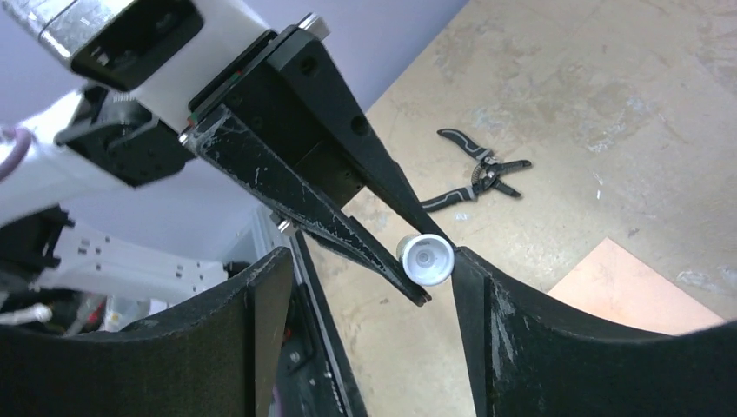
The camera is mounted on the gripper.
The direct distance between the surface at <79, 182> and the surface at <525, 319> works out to 12.5 inches.
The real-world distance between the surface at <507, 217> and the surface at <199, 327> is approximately 16.9 inches.
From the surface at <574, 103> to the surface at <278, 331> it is 18.1 inches.
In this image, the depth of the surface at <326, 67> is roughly 6.1 inches.
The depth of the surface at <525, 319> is 3.2 inches.
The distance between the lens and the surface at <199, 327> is 2.8 inches.
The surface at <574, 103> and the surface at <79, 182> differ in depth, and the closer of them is the surface at <79, 182>.
